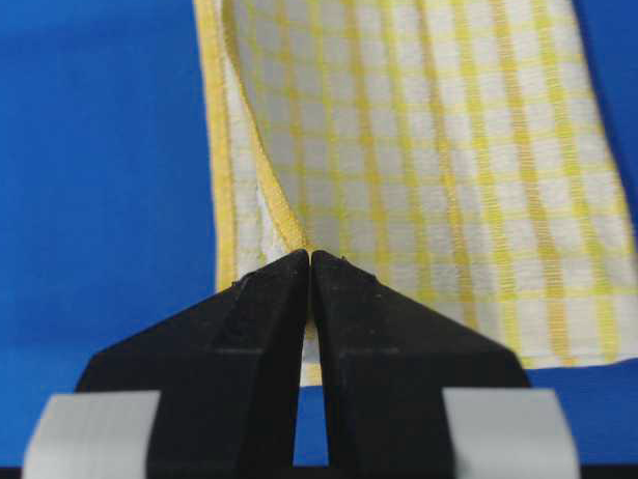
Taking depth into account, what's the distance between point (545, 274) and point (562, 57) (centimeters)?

I'd say 7.5 centimeters.

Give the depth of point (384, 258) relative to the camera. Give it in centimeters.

It's roughly 22.4 centimeters from the lens.

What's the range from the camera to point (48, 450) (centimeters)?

Depth: 6.8 centimeters.

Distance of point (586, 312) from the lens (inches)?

8.1 inches from the camera.

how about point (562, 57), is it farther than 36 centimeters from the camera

Nope.

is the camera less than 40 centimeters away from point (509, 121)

Yep.

